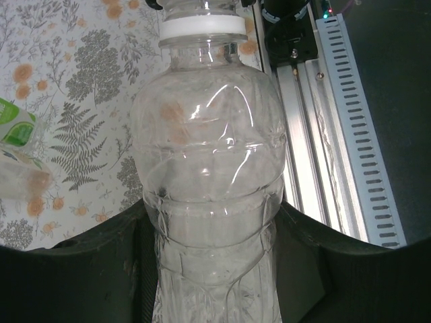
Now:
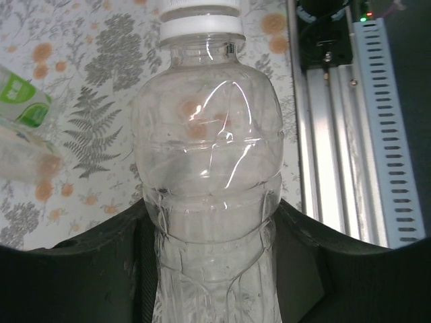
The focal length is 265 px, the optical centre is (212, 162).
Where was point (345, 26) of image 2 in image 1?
[308, 24]
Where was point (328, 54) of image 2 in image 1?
[294, 51]
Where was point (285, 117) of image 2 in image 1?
hidden
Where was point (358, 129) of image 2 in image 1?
[328, 119]
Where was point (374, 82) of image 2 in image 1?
[340, 73]
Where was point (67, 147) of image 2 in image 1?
[55, 162]
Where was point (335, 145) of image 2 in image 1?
[308, 135]
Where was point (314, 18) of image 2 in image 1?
[278, 19]
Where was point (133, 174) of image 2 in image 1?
[121, 182]
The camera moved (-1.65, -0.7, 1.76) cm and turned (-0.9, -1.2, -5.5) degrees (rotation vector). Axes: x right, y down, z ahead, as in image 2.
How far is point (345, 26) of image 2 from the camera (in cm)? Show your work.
Same point in image 1: (308, 24)
Lens distortion: small
Corrected for the turn = (308, 24) rotated by (0.9, 1.2, 5.5) degrees = (328, 28)
Disparity in x = 328 - 345 = -17 px
Pixels from centre = 328 - 212 = 116 px
Depth = (focal length · move right - pixels from centre · move ahead) / disparity = (265 · (-1.65) - 116 · 1.76) / (-17) = (-437.25 - 204.16) / (-17) = -641.41 / (-17) = 37.7 cm
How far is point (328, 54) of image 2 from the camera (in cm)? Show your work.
Same point in image 1: (294, 51)
Lens distortion: small
Corrected for the turn = (294, 51) rotated by (0.9, 1.2, 5.5) degrees = (311, 54)
Disparity in x = 311 - 328 = -17 px
Pixels from centre = 311 - 212 = 99 px
Depth = (focal length · move right - pixels from centre · move ahead) / disparity = (265 · (-1.65) - 99 · 1.76) / (-17) = (-437.25 - 174.24) / (-17) = -611.49 / (-17) = 36.0 cm
